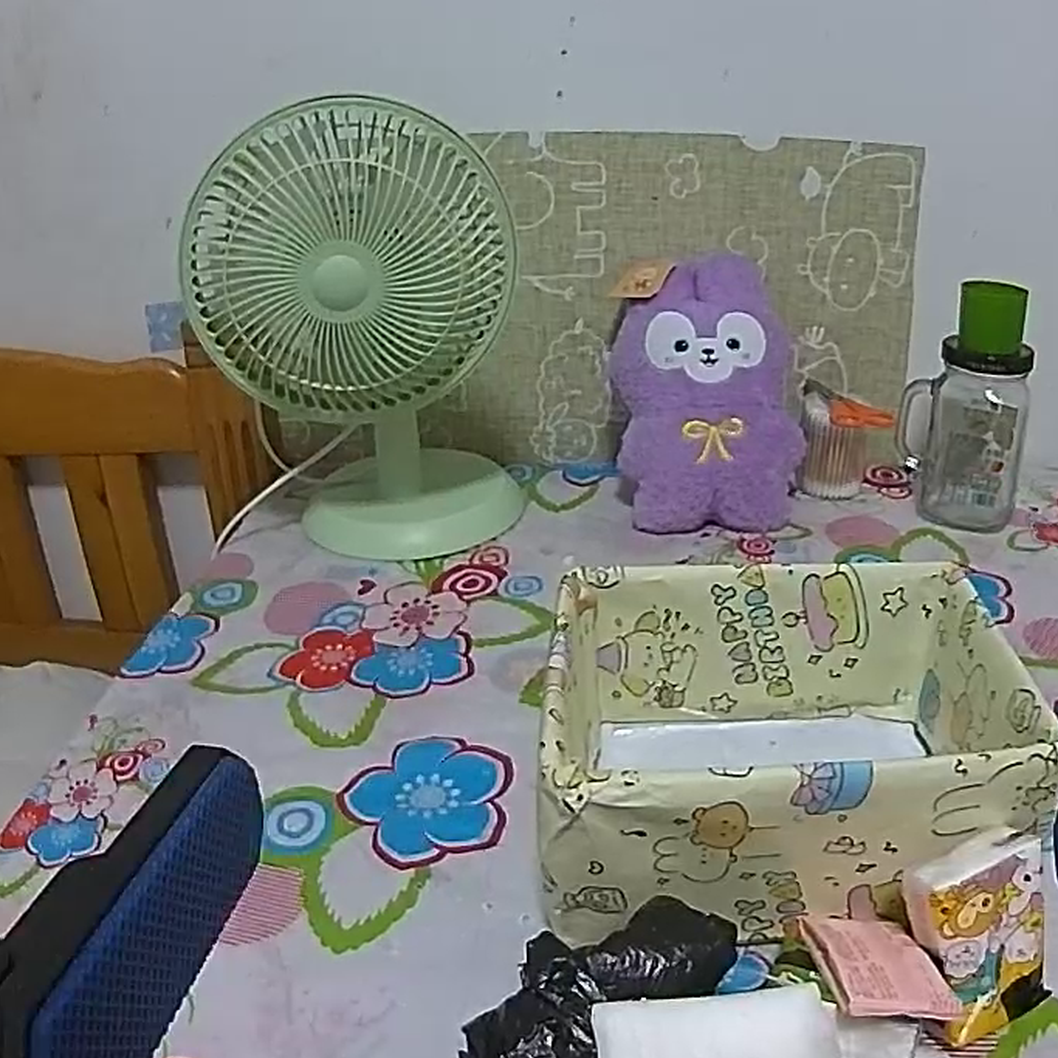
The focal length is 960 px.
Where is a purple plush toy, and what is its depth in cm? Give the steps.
Pixel: (699, 392)
Edge pixels: (618, 403), (788, 388)
Apparent size = √((788 - 618)² + (403 - 388)²) = 171 px
Physical size ≈ 12.8 cm
Distance = focal length × physical size / apparent size = 960 × 12.8 / 171 = 71.9 cm
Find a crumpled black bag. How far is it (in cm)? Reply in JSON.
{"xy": [583, 1004], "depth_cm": 27.4}
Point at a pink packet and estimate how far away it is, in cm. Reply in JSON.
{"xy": [877, 965], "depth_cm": 28.4}
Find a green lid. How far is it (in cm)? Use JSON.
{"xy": [993, 316], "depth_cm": 65.2}
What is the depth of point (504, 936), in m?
0.355
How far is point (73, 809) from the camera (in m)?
0.396
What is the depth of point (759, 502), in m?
0.698
